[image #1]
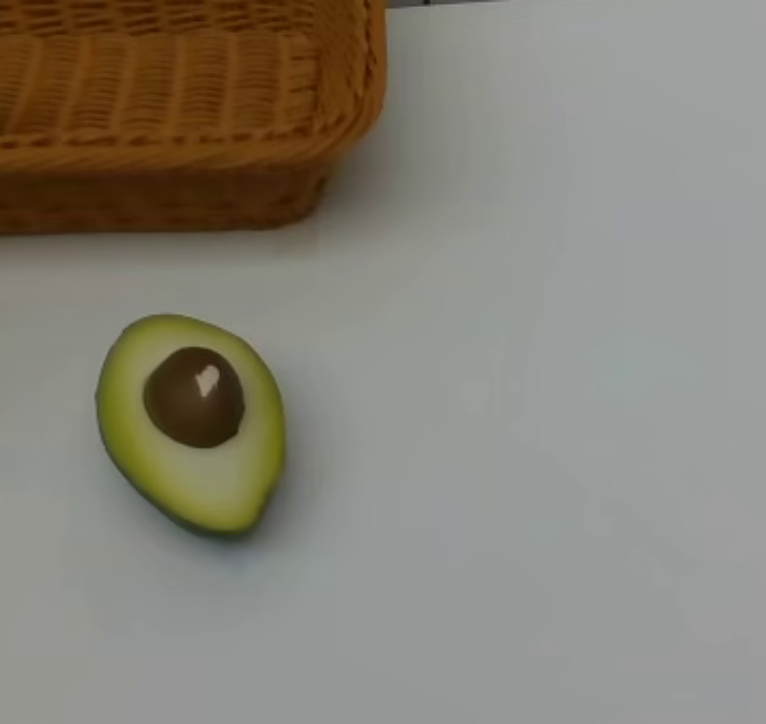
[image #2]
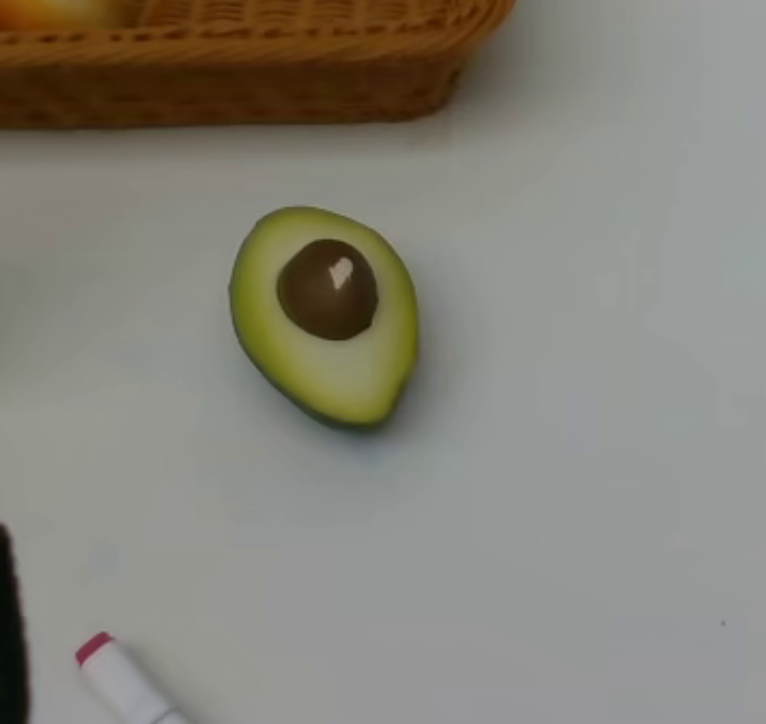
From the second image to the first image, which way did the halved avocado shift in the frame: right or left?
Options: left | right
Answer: left
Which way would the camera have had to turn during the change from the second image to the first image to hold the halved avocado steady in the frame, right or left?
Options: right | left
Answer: left
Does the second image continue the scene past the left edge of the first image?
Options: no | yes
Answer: yes
